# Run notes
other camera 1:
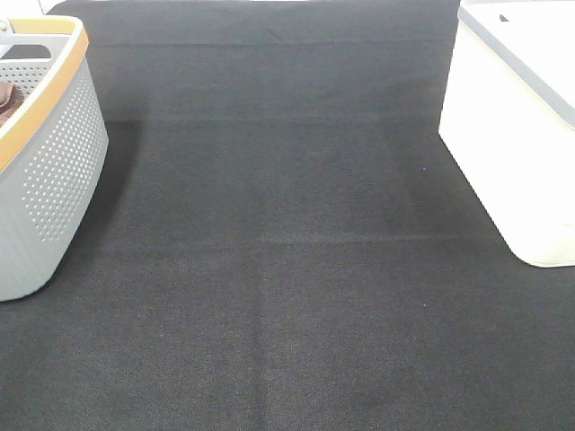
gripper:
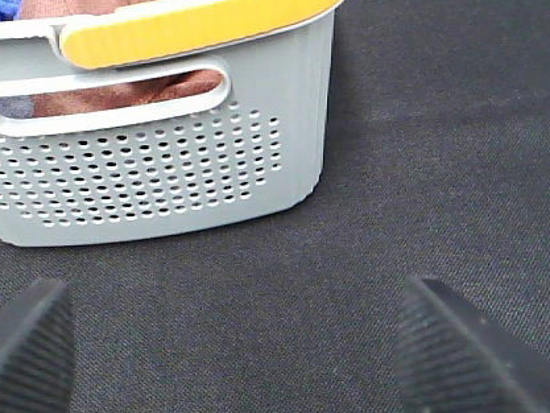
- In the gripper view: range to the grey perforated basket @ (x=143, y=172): 37 cm.
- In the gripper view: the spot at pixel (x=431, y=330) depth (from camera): 11 cm.
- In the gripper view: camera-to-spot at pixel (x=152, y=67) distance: 30 cm.
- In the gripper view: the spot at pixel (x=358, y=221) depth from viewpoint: 43 cm.
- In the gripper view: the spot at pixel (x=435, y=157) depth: 46 cm.
